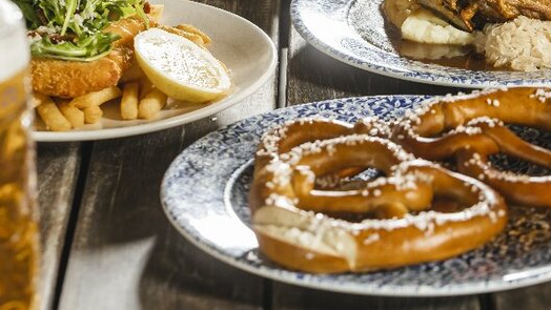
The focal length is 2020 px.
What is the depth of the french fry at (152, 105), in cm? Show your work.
Endpoints: (161, 92), (140, 119)
Real size ~ 2.3 cm
Size in pixels = sqrt((161 - 140)**2 + (119 - 92)**2) = 34 px
Distance from the camera = focal length * real size / size in pixels = 2020 * 2.3 / 34 = 136.6 cm
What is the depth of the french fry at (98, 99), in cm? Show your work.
Endpoints: (70, 104), (120, 90)
Real size ~ 3.5 cm
Size in pixels = sqrt((120 - 70)**2 + (104 - 90)**2) = 52 px
Distance from the camera = focal length * real size / size in pixels = 2020 * 3.5 / 52 = 136.0 cm
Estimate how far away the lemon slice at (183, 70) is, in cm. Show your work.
Endpoints: (133, 41), (231, 89)
Real size ~ 7.3 cm
Size in pixels = sqrt((231 - 133)**2 + (89 - 41)**2) = 109 px
Distance from the camera = focal length * real size / size in pixels = 2020 * 7.3 / 109 = 135.3 cm
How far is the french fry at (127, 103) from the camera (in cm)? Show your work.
Endpoints: (129, 82), (128, 120)
Real size ~ 2.5 cm
Size in pixels = sqrt((129 - 128)**2 + (120 - 82)**2) = 38 px
Distance from the camera = focal length * real size / size in pixels = 2020 * 2.5 / 38 = 132.9 cm
